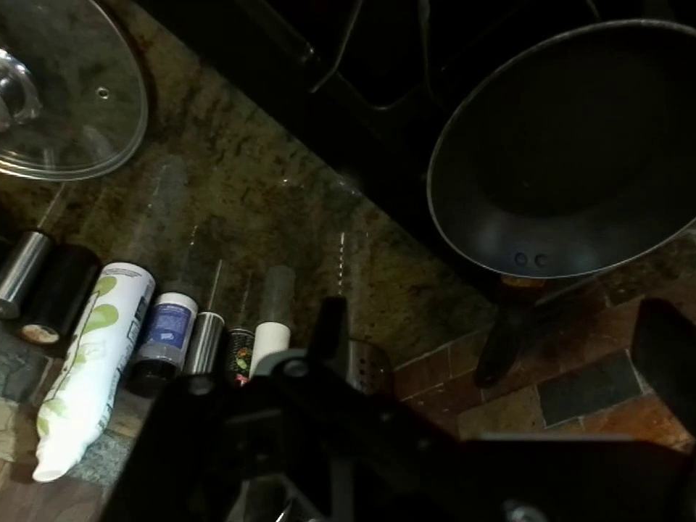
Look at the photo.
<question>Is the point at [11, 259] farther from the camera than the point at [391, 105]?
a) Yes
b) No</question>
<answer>a)</answer>
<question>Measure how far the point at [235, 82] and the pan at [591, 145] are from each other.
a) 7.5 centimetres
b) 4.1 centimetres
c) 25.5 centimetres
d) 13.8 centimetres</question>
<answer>c)</answer>
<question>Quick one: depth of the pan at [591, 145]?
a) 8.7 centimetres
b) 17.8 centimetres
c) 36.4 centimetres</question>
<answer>c)</answer>
